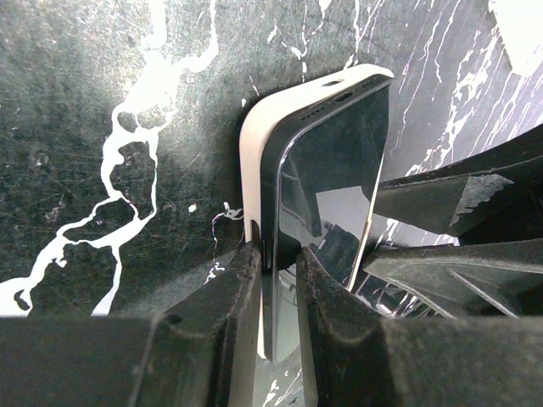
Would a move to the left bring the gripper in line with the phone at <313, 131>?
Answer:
Nope
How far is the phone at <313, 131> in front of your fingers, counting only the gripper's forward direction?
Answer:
About 0.008 m
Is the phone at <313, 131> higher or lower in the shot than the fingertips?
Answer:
Higher
